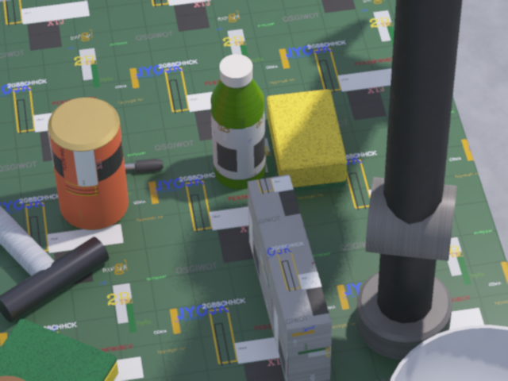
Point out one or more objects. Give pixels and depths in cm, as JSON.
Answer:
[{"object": "can", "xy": [88, 163], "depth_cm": 162.3}, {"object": "plug", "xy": [145, 165], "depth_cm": 174.0}]

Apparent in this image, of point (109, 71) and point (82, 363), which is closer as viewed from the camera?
point (82, 363)

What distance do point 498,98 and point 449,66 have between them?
161.6 centimetres

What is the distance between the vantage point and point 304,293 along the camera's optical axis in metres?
1.54

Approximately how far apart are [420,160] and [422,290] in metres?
0.17

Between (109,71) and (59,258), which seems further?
(109,71)

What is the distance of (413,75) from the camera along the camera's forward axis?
1.36 m

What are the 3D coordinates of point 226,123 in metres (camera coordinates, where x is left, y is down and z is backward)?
(0.026, -0.063, -1.662)

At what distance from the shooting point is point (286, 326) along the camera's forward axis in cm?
151.6

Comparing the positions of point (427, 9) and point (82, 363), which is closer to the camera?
point (427, 9)

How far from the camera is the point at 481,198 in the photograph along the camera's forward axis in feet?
5.64

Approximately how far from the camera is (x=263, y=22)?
188.0 cm

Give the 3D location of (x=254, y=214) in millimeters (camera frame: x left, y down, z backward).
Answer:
(0, 22, -1611)

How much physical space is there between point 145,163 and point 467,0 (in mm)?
1479

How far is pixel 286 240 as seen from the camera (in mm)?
1576

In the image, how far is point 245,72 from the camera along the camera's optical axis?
5.352ft

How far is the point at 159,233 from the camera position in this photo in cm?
169.8

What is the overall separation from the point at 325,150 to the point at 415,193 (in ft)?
0.90
